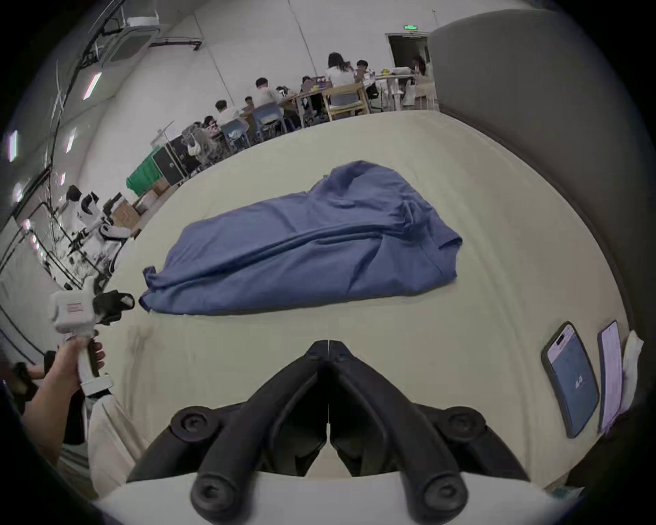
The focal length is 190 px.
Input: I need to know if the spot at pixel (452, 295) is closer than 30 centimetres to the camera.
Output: Yes.
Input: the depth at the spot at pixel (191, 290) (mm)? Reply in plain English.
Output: The spot at pixel (191, 290) has a depth from the camera of 330 millimetres.
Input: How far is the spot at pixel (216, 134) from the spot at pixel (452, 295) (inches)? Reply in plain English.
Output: In the real scene, the spot at pixel (216, 134) and the spot at pixel (452, 295) are separated by 176.5 inches, point to point.
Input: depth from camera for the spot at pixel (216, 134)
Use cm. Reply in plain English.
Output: The spot at pixel (216, 134) has a depth from the camera of 292.9 centimetres.
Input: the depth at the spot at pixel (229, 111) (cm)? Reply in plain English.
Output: The depth of the spot at pixel (229, 111) is 233.3 centimetres.
